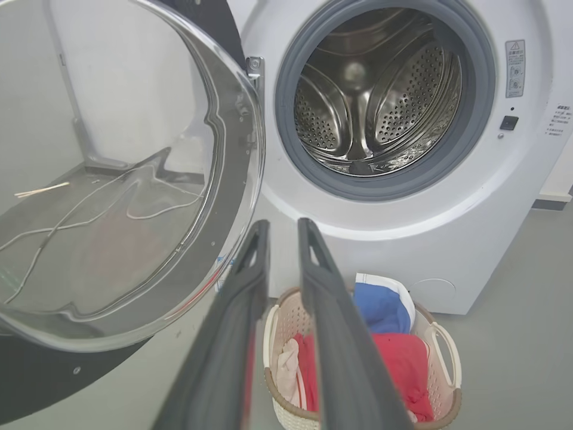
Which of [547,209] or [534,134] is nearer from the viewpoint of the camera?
[534,134]

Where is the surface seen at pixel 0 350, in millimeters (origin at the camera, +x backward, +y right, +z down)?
(-232, -230, 109)

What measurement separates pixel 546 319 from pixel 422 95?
670 millimetres

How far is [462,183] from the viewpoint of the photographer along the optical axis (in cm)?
50.5

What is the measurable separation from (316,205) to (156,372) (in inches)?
17.88

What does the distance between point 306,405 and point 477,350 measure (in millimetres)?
413

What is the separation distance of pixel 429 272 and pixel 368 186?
0.240 m

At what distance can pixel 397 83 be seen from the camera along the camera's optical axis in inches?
31.02

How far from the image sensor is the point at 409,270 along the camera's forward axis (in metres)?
0.608

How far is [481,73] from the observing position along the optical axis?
15.88 inches

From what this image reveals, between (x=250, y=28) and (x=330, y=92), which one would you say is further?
(x=330, y=92)

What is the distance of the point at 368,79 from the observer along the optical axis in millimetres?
779

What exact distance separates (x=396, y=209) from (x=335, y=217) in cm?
11.5

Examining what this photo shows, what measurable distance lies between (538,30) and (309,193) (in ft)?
1.353

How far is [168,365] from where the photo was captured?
594 mm

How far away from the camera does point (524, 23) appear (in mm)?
361

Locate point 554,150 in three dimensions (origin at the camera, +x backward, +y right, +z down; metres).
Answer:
(-0.435, 0.429, -0.103)

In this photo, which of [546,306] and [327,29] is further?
[546,306]

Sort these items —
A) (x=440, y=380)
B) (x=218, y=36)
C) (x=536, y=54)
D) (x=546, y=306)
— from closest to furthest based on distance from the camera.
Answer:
(x=218, y=36) < (x=536, y=54) < (x=440, y=380) < (x=546, y=306)

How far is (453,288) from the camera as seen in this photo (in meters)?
0.628

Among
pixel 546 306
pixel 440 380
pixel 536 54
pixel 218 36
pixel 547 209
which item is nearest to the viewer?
pixel 218 36

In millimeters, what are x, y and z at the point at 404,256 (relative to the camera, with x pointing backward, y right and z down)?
(-588, 239, 85)

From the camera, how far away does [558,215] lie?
1.087 m
